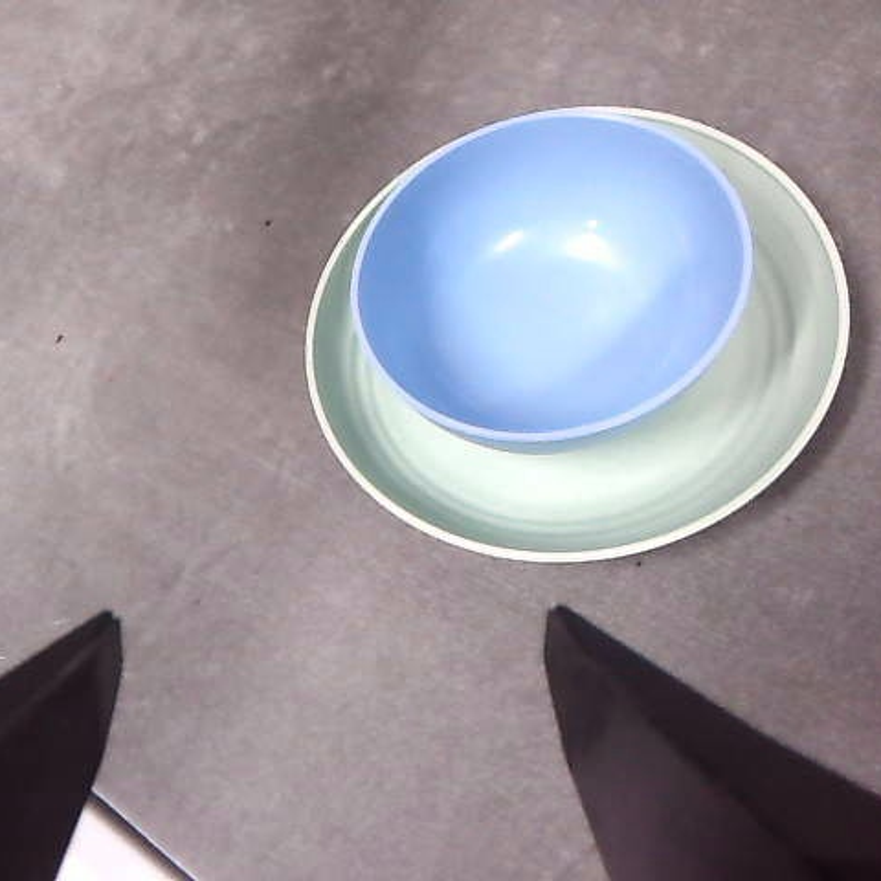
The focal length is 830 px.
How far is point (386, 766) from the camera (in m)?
0.296
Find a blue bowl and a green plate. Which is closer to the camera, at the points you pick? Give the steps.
Blue bowl: at (551, 270), depth ≈ 36.1 cm
Green plate: at (634, 490), depth ≈ 30.7 cm
Comparison: 30.7 < 36.1
Closer to the camera: green plate
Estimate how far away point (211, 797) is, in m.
0.310
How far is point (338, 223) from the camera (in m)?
0.404
